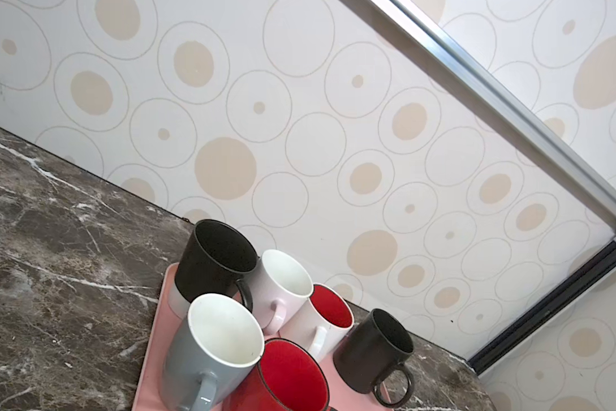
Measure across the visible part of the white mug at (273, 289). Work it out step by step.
Actual size ≈ 7.2 cm
Edges: (254, 270), (296, 312)
Size in the image = √((296 − 254)² + (312 − 270)²) = 59 px
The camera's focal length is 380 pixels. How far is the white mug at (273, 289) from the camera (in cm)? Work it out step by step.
Depth = focal length × actual size / size in the image = 380 × 7.2 / 59 = 46.4 cm
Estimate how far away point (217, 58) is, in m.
0.557
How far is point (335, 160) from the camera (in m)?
0.660
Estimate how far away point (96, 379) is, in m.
0.364
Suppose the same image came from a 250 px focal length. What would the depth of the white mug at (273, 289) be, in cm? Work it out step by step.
Depth = focal length × actual size / size in the image = 250 × 7.2 / 59 = 30.5 cm
